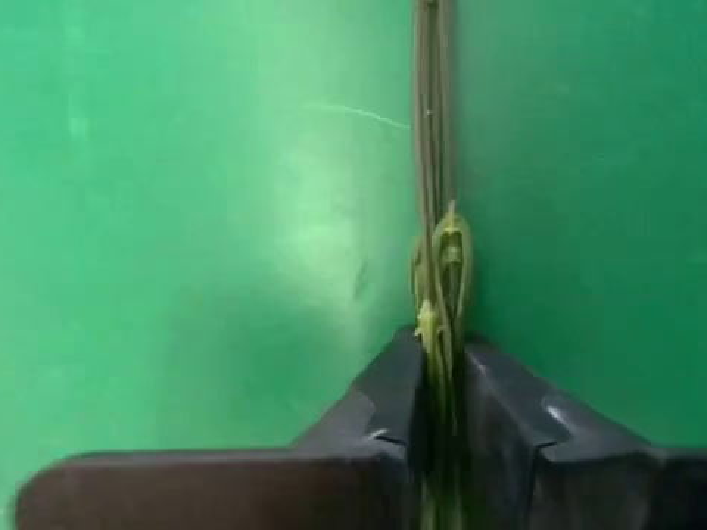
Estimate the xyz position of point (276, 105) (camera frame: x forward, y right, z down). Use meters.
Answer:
(0.119, -0.019, -0.039)

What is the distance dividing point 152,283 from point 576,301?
0.104 metres

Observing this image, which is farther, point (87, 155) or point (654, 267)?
point (87, 155)

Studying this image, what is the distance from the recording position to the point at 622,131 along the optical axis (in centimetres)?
10.4

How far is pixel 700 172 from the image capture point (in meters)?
0.100

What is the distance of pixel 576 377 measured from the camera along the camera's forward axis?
0.106 meters

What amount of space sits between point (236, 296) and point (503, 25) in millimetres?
91

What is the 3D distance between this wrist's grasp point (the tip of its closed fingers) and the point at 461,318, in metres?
0.011

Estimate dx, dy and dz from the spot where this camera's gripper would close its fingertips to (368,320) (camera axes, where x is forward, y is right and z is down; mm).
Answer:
(7, -16, -7)

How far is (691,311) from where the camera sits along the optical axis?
0.331 ft

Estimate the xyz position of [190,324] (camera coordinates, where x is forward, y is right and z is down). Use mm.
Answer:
(123, -40, 15)

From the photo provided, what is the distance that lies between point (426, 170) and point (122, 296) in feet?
0.272

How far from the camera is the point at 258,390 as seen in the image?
120 mm

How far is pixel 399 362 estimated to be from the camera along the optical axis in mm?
84

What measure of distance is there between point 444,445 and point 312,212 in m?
0.061

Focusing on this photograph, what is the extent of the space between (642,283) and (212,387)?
0.106 m

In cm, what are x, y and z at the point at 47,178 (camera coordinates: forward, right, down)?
(13.0, -7.9, -2.2)

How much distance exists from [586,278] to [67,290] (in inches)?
5.11

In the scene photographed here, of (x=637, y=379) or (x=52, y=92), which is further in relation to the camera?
(x=52, y=92)

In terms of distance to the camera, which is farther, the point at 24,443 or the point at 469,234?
the point at 24,443

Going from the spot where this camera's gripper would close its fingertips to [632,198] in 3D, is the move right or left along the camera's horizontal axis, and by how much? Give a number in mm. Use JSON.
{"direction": "right", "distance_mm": 44}

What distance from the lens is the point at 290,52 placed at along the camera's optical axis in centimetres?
11.8

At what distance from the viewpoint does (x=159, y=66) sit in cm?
12.4

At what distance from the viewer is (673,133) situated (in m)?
0.101

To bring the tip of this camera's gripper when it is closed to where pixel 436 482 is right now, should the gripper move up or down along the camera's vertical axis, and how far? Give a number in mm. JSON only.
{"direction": "down", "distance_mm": 23}
